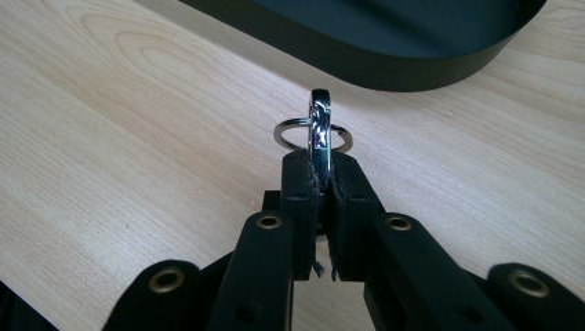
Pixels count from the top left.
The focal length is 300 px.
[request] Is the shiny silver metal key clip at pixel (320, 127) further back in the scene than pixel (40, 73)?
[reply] No
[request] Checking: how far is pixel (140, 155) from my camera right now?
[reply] About 6.4 inches
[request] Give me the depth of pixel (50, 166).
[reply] About 6.4 inches
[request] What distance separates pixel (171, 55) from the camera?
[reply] About 7.1 inches
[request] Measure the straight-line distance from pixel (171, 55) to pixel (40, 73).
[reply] About 3.2 inches
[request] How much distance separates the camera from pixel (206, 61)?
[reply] About 7.0 inches
